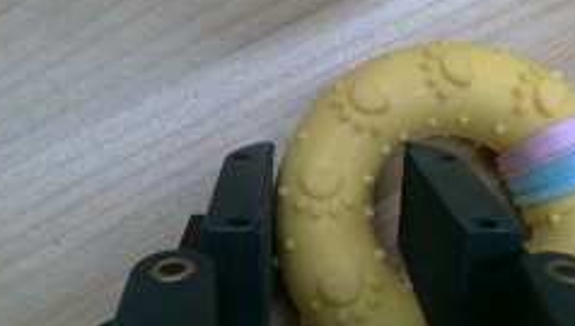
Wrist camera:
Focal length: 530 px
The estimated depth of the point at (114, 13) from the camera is one hundred twenty-three millimetres.
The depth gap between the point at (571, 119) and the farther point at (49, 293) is twenty-four millimetres.
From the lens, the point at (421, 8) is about one hundred twenty-six millimetres away.
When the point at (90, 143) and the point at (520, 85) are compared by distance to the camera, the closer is the point at (520, 85).
